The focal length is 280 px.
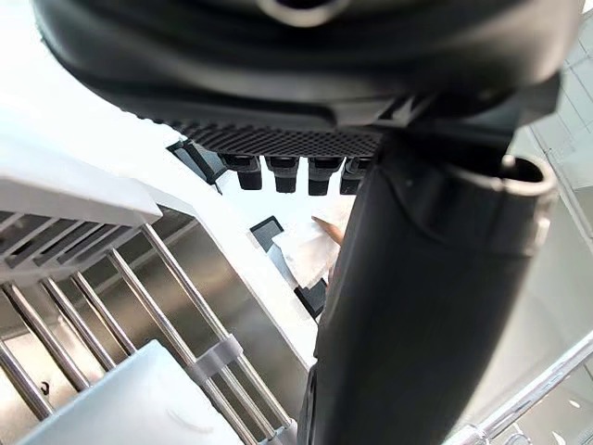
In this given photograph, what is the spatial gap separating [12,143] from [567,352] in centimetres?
69.5

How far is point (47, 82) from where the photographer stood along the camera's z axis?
0.204 m

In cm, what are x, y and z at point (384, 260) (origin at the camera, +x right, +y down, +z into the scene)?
(1.4, 0.5, 5.2)

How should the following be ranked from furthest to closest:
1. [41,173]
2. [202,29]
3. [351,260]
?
1. [41,173]
2. [351,260]
3. [202,29]

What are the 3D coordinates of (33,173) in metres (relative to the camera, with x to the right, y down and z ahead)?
(-0.108, -0.024, 0.106)

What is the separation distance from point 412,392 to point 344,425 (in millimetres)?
20

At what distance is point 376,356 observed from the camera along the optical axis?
2.23 inches

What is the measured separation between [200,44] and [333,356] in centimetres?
6.4

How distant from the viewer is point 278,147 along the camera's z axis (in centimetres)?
7.8

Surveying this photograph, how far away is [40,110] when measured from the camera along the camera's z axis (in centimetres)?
17.4

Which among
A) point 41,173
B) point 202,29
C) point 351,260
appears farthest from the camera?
point 41,173

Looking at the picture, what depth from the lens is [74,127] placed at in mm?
202

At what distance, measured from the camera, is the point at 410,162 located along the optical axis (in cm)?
4.6

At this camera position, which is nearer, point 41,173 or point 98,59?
point 98,59

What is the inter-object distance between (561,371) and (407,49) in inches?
24.11

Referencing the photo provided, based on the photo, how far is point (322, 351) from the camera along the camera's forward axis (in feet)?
0.222

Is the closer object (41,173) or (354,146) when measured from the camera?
(354,146)

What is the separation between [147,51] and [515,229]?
63 millimetres

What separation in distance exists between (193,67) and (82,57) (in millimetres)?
18

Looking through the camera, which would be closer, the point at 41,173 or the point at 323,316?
the point at 323,316

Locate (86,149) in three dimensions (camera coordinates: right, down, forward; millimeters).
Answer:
(-162, -62, 198)

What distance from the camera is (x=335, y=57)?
0.132ft

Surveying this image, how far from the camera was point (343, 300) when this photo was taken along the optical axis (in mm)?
60
